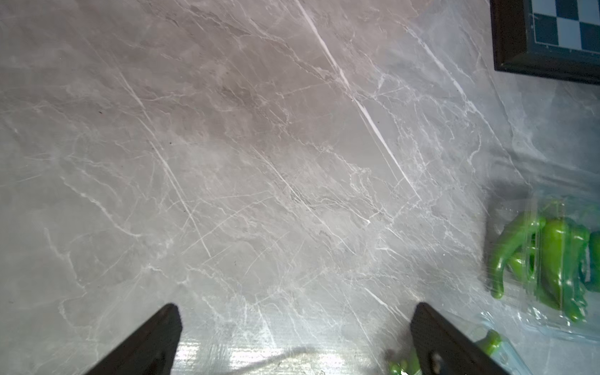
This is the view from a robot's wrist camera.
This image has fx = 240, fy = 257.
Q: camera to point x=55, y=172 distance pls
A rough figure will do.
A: 21 centimeters.
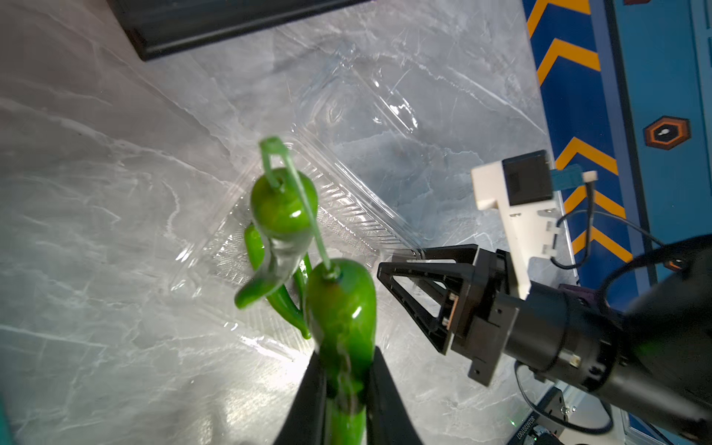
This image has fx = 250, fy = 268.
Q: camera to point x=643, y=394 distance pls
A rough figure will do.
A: 15 centimeters.
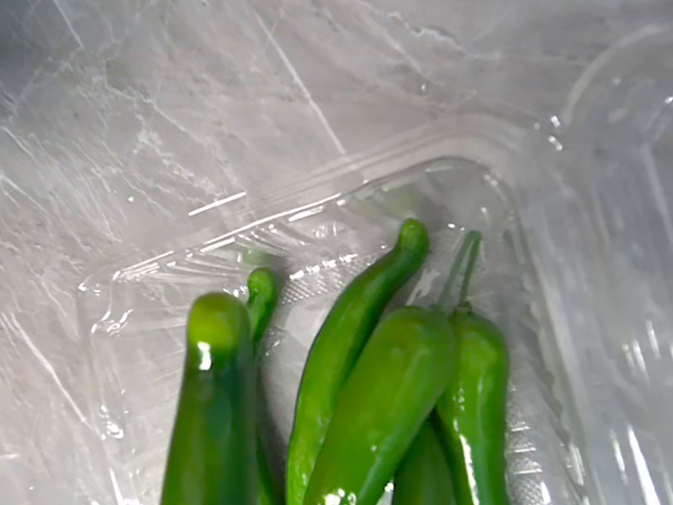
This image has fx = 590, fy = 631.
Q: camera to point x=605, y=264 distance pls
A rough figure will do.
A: 19 centimeters.
